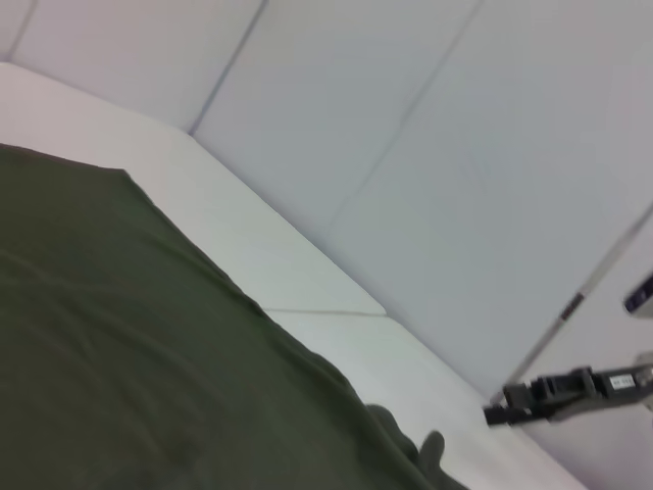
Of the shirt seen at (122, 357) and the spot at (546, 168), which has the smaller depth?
shirt seen at (122, 357)

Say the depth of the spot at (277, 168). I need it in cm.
114.9

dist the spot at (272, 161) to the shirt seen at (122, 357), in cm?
74.4

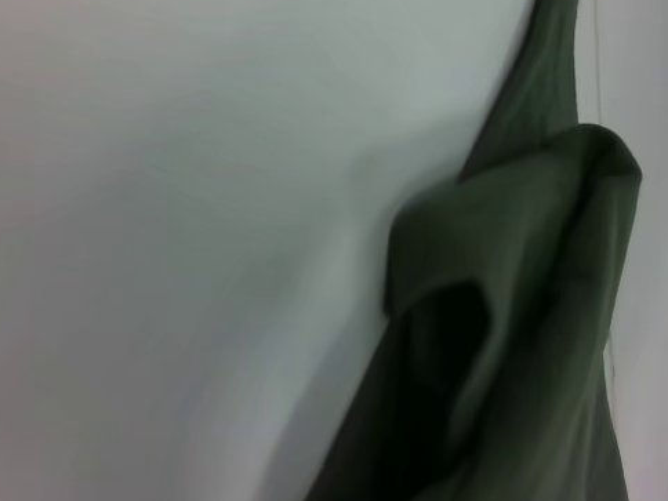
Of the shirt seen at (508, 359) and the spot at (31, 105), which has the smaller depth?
spot at (31, 105)

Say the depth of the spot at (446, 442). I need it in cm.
20.7

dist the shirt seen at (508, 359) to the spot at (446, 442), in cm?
3.0

